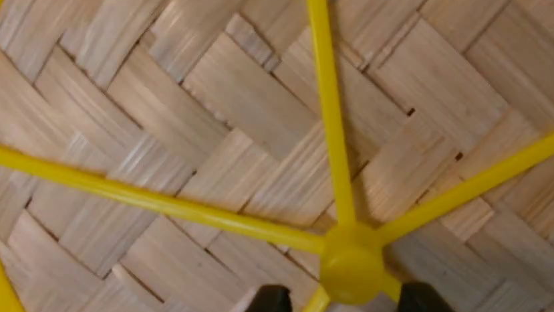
- Check whether the yellow hub at x=352, y=259 measures more than 1.2 inches from side to side.
- No
- How far off is the yellow hub at x=352, y=259 from whoever took this picture?
- The yellow hub at x=352, y=259 appears at a camera distance of 4.9 inches.
